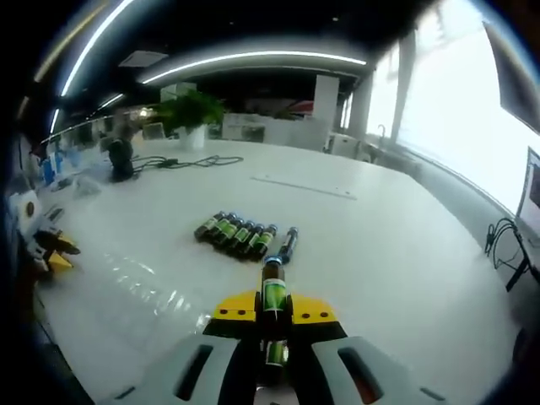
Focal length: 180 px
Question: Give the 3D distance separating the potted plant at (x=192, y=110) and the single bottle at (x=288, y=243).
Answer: I'd say 755 millimeters.

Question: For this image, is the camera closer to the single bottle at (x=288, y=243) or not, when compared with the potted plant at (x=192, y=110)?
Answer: Yes.

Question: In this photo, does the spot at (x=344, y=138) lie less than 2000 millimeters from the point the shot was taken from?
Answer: No.

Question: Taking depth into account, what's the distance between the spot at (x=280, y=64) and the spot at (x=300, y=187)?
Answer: They're about 4746 millimeters apart.

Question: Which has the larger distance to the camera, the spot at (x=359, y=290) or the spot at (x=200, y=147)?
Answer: Farther: the spot at (x=200, y=147)

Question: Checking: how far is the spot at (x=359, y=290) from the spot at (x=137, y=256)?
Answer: Around 308 millimeters, point to point.

